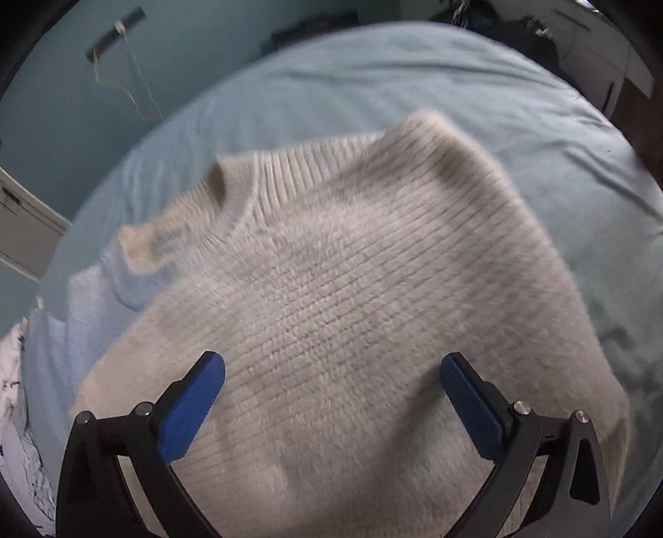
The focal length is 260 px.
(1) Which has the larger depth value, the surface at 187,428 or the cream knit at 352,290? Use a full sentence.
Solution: Between the cream knit at 352,290 and the surface at 187,428, the one that lies farther from the camera is the cream knit at 352,290.
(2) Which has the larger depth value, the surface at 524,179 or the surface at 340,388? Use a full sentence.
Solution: Between the surface at 340,388 and the surface at 524,179, the one that lies farther from the camera is the surface at 524,179.
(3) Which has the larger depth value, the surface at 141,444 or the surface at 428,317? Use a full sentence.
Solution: Between the surface at 428,317 and the surface at 141,444, the one that lies farther from the camera is the surface at 428,317.
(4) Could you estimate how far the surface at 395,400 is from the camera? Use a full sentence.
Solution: From the lens, the surface at 395,400 is about 11.3 cm away.
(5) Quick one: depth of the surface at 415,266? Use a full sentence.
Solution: From the lens, the surface at 415,266 is about 13.3 cm away.
